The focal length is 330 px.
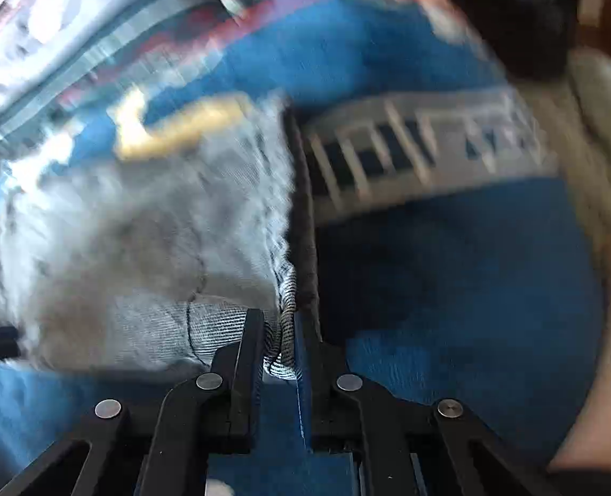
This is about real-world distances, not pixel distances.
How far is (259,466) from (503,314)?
14.7cm

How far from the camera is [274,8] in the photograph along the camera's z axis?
10.45 inches

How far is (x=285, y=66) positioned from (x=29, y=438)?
40.6cm

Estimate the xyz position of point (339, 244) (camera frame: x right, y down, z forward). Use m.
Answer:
(0.018, -0.002, 0.172)

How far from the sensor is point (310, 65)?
8.83 inches

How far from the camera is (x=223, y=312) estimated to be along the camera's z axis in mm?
152

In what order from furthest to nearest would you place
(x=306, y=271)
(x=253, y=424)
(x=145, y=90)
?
(x=145, y=90)
(x=306, y=271)
(x=253, y=424)

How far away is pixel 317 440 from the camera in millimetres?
65

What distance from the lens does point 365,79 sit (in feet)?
0.677

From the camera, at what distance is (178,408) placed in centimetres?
6.4

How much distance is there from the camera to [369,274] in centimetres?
16.4

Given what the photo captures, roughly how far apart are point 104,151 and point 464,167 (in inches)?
12.80

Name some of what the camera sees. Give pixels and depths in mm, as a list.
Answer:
- pants (149, 250): 196 mm

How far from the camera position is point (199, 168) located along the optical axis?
209 mm

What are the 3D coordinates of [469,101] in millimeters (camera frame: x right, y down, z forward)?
(118, -100, 193)

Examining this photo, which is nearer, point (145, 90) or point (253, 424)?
point (253, 424)

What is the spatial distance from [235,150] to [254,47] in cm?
12.6

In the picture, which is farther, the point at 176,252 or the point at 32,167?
the point at 32,167
